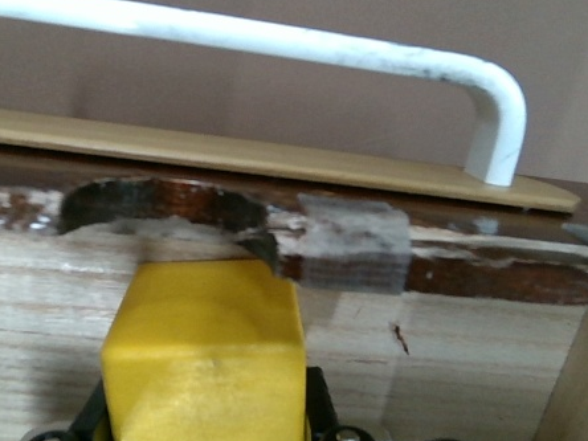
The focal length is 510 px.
1. What distance separates the spot at (346, 307) from the camera in millimetres?
around 179 millimeters
2. Where along the depth axis is the handle located at (178, 19), counting from the camera in millimetres?
around 107 millimeters
3. Between the block located at (204, 376) and the spot at (5, 28), which is at greater depth?
the spot at (5, 28)
4. What's the camera's distance to the spot at (220, 273) in millimetres?
around 147 millimeters
